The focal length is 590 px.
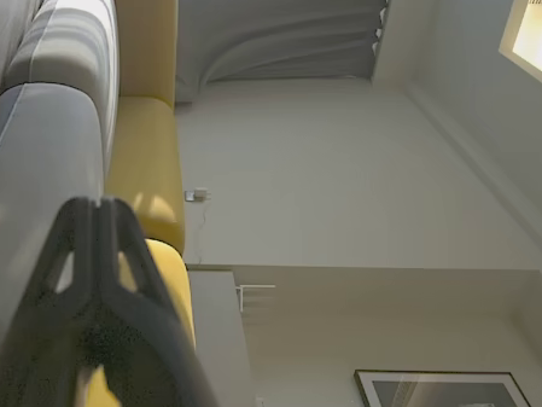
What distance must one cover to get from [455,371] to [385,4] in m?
2.43

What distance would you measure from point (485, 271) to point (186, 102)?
72.71 inches

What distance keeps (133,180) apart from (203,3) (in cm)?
173.6

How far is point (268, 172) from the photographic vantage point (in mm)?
3133

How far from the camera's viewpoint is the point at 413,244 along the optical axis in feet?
9.45

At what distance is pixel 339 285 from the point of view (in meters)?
2.68

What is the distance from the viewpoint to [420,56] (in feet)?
14.37

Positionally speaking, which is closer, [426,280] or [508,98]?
[426,280]

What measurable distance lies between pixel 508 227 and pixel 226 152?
4.468ft

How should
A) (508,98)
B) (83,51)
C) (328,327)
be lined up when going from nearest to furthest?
(83,51)
(328,327)
(508,98)

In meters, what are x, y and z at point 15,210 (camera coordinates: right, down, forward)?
(-0.520, 0.021, 1.151)

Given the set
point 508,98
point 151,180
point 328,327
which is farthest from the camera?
point 508,98

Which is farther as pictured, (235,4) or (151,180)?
(235,4)

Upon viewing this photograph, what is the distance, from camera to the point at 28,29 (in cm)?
217.8

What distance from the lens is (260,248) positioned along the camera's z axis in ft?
8.55

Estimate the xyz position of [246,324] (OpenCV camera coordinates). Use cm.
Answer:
(-11.2, 50.4, 260.8)

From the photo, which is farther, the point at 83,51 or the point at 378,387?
the point at 378,387

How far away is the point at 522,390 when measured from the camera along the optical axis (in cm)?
268.8

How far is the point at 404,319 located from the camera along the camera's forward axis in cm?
286.7

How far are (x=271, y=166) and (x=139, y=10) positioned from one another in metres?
1.05

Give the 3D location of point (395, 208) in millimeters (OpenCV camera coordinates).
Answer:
(565, 13, 3083)

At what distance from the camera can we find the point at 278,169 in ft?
10.41

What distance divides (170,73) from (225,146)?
525mm
